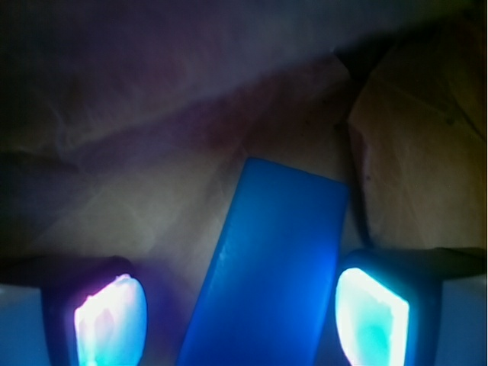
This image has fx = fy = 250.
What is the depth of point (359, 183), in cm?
8.1
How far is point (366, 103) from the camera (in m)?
0.086
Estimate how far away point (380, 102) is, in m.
0.085
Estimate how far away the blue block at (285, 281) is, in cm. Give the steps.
Actual span ≈ 2.9 cm
Edge pixels: (212, 260), (329, 294)
Span in the image = √((329 − 212)² + (294 − 260)²) = 122 px
Distance from the camera = focal length × actual span ÷ span in the image = 250 × 2.9 ÷ 122 = 5.9 cm
